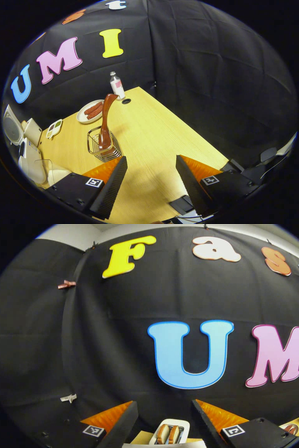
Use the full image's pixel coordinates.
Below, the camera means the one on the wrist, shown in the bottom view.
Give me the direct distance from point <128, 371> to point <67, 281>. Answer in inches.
about 29in

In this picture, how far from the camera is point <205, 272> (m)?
about 0.42m

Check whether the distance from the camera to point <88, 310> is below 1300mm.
yes

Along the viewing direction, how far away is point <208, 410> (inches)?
about 4in

